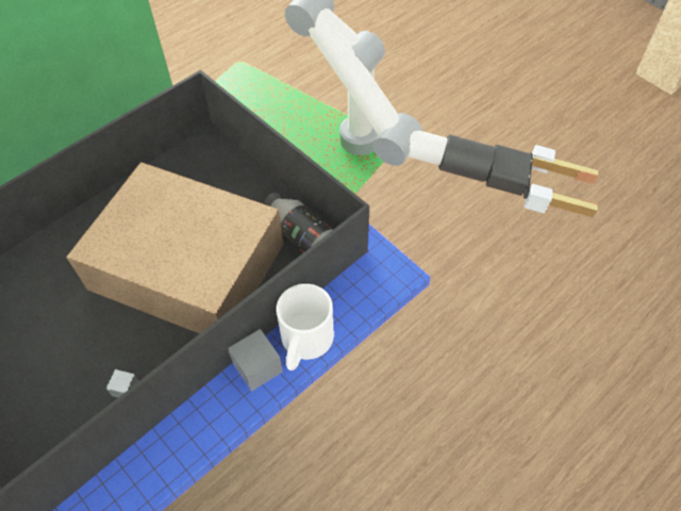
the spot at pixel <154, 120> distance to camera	45 inches
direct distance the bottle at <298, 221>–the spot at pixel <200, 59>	75 inches
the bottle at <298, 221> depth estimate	41 inches
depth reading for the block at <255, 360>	36 inches
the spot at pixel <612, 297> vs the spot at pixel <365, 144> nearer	The spot at pixel <365, 144>
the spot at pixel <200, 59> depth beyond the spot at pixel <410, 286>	66 inches
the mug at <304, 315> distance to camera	40 inches
